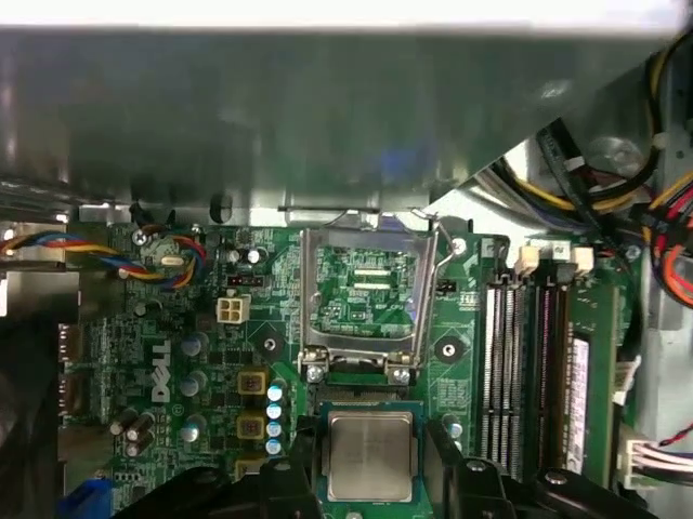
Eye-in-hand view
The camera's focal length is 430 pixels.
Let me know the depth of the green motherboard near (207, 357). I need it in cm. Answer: 18.2 cm.
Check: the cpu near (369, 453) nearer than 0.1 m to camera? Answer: No.
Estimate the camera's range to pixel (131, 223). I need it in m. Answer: 0.183 m.
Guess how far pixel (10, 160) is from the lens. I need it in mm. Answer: 100 mm.
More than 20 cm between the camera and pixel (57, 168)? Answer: No.
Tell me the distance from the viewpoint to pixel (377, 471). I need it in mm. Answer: 149 mm.
